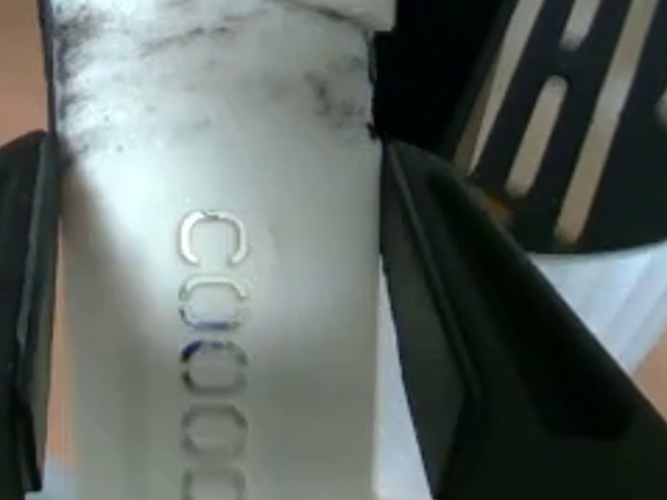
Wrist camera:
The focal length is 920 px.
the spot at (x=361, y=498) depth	14 cm.
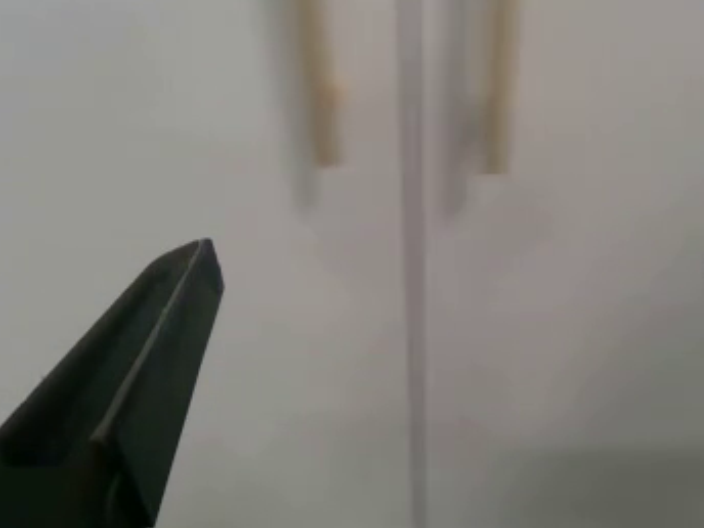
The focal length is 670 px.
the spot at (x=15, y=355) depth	49 cm.
